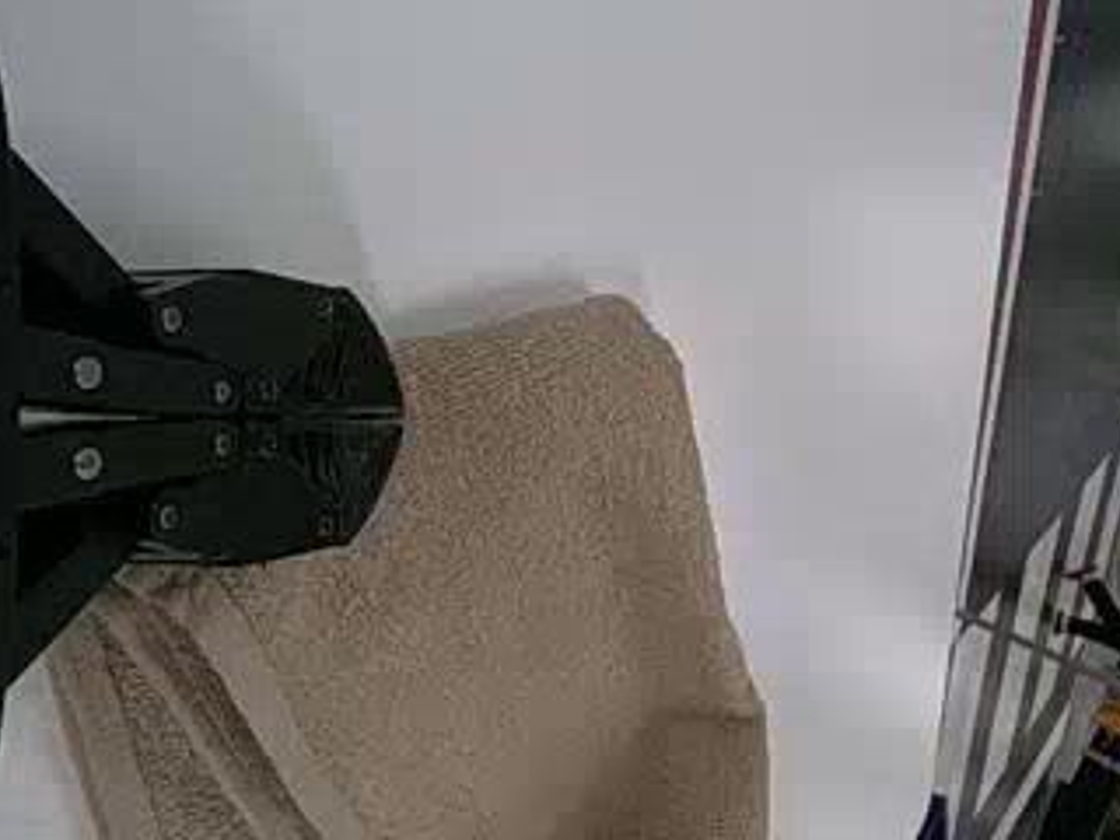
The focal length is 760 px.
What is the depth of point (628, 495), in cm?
25.1
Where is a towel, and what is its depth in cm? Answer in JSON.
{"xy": [467, 677], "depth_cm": 23.1}
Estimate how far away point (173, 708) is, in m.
0.171
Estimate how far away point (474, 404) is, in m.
0.210
